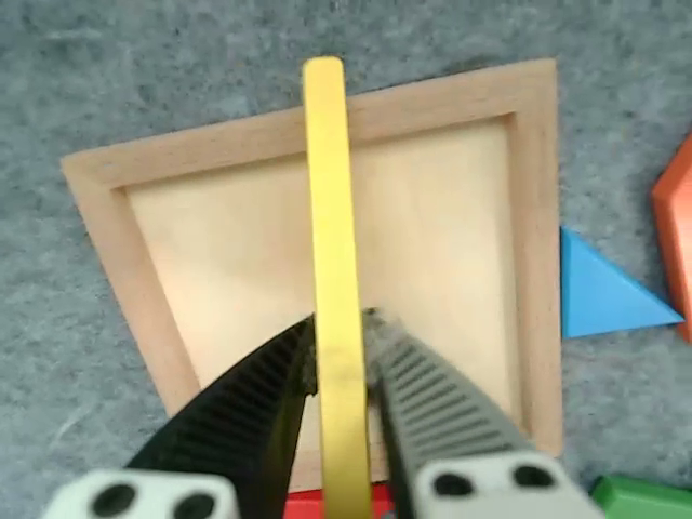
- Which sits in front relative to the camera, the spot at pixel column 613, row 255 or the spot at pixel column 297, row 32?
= spot at pixel column 297, row 32
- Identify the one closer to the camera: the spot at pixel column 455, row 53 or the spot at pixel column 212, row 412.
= spot at pixel column 212, row 412
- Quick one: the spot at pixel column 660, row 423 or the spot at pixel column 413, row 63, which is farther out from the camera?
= spot at pixel column 660, row 423
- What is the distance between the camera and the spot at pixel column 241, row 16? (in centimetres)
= 11.7
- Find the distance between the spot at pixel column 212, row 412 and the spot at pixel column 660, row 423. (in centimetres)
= 15.0
